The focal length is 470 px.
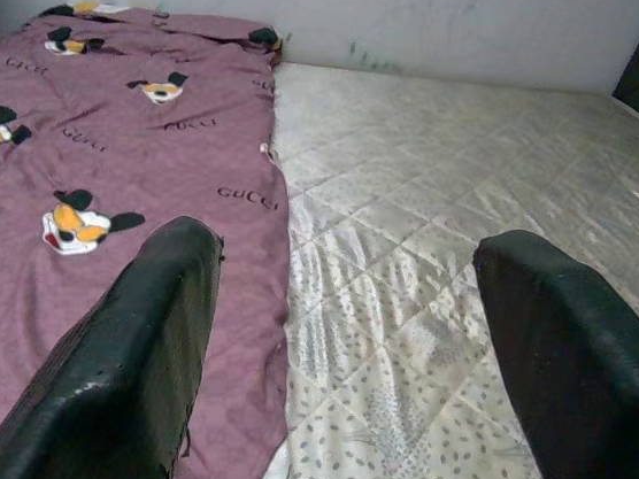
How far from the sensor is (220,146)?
829mm

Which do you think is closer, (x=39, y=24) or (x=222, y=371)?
(x=222, y=371)

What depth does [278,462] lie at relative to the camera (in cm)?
42.4

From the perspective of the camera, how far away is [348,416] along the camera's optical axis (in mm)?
493

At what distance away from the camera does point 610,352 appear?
0.063 metres

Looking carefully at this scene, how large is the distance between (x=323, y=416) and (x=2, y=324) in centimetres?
35.0

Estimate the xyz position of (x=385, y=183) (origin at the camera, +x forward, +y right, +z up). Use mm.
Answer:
(867, 121, 104)

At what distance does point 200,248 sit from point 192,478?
0.375 meters

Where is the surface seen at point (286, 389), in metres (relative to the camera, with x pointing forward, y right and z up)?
(0.506, -0.035, -0.160)

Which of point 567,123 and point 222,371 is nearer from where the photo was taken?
point 222,371

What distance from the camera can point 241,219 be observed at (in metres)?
0.679

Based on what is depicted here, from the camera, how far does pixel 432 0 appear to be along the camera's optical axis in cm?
126.7

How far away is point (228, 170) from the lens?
0.774 m

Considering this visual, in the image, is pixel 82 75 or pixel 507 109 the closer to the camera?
pixel 82 75

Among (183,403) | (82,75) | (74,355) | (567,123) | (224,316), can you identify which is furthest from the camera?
(567,123)

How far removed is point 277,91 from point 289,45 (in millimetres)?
249

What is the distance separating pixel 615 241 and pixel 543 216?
12.4 centimetres

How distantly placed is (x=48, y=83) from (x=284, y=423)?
2.777 feet

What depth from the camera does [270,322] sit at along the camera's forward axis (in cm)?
53.1

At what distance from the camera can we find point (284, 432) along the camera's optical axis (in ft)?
1.474

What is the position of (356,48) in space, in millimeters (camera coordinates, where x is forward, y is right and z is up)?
(1322, 105, 543)

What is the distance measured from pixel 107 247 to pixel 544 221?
72.1 centimetres

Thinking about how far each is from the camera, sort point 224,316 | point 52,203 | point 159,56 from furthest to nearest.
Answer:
1. point 159,56
2. point 52,203
3. point 224,316
